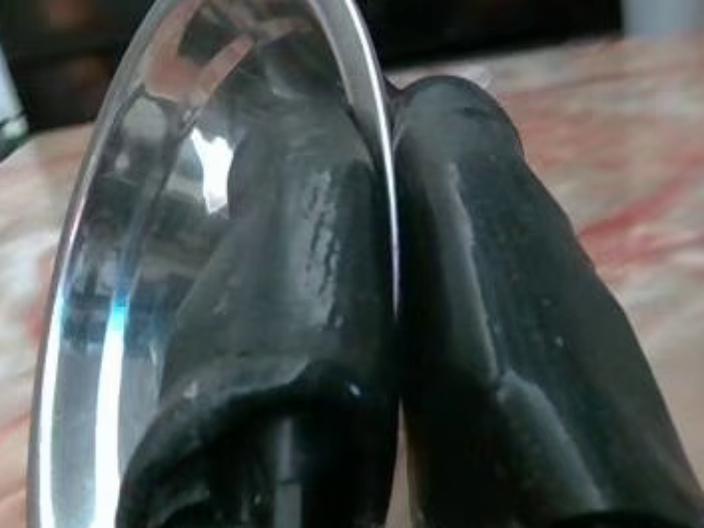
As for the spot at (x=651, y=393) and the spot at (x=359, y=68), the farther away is the spot at (x=359, y=68).
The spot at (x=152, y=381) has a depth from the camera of 0.204 m.
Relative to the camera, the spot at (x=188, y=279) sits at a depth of 0.201 m.
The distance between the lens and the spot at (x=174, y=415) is 0.068 m.
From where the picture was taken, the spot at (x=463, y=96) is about 0.091 m away.
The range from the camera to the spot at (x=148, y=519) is 0.067 m.
